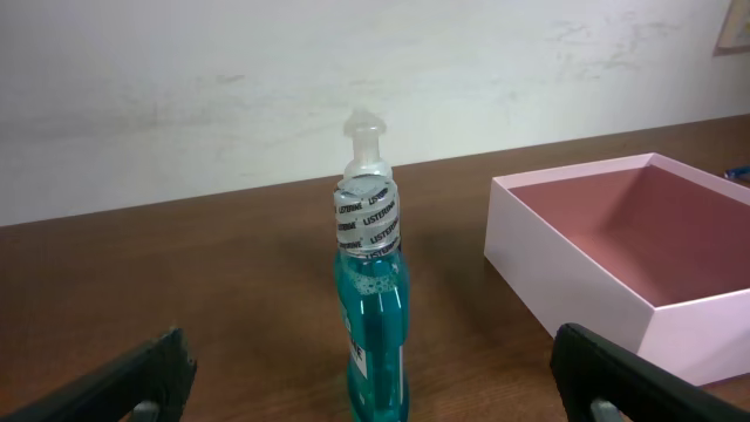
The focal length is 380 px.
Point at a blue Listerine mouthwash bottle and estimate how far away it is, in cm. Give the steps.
Location: (370, 271)
Edges: (341, 303), (408, 295)
Size in the image = sqrt((408 - 341)^2 + (303 - 295)^2) = 67 px
Physical size: about 3.4 cm
Distance from the camera = focal length * physical size / size in the image = 380 * 3.4 / 67 = 19.3 cm
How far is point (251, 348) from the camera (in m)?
0.322
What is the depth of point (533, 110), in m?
0.679
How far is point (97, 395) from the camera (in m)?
0.064
